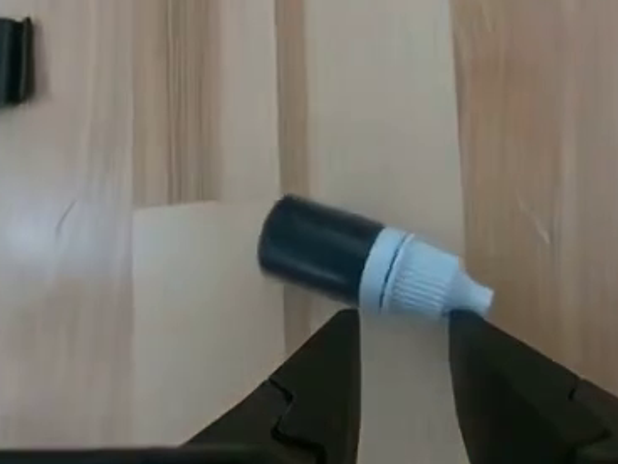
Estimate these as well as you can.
Gripper-to-white cap alignment offset, please. Give it in millimeters. Number only. Use signs: + is right and down.
Answer: (2, -10)
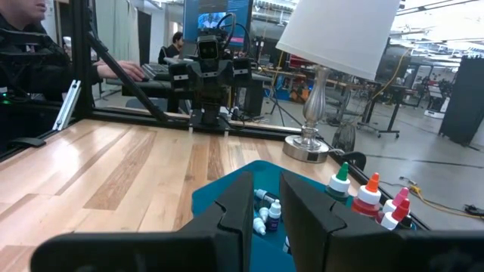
Gripper-to-tiny bottle at (336, 188) alignment offset, please. Give it in millimeters. Number only. Use signs: + is right and down.
Answer: (123, 133)
